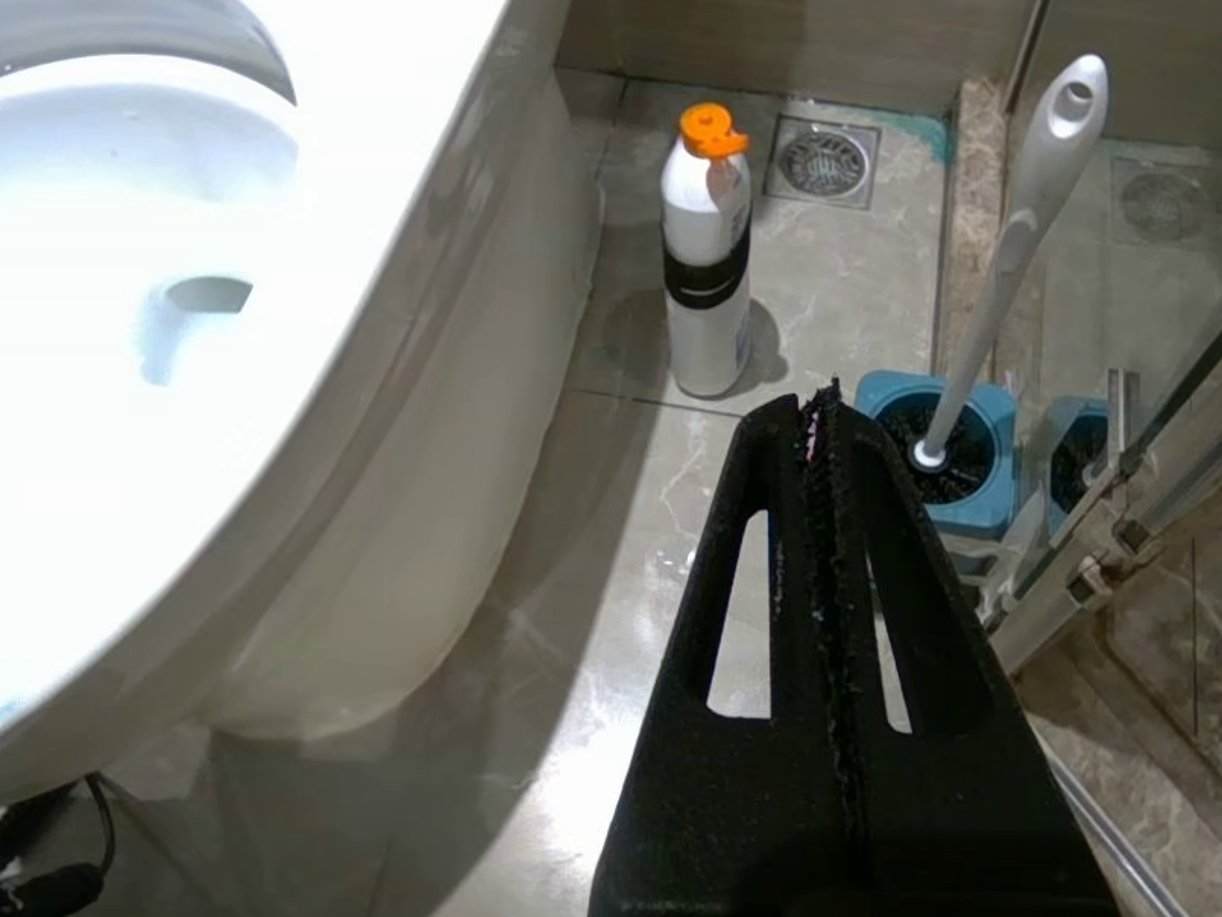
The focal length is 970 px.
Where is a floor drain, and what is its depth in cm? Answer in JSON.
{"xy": [826, 161], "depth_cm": 90.5}
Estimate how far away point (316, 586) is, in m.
0.466
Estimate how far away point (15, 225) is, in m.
0.524
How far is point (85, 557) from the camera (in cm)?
32.0
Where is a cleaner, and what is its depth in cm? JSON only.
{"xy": [708, 272], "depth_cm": 65.0}
